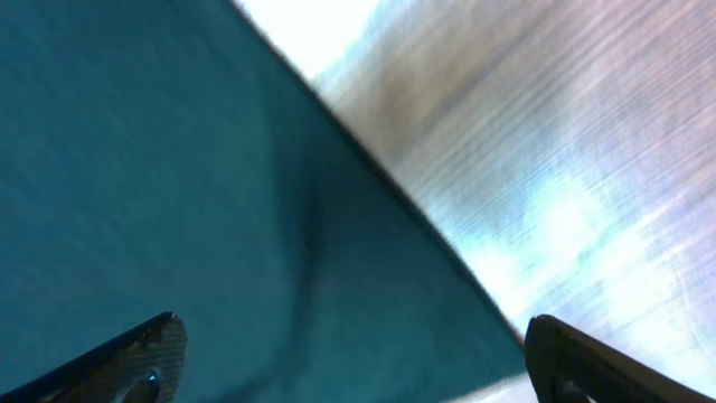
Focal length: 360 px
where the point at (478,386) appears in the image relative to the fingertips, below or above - Below
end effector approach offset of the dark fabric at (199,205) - 9cm
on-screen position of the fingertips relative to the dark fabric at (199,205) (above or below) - Below
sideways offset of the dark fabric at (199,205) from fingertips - Left: 8cm
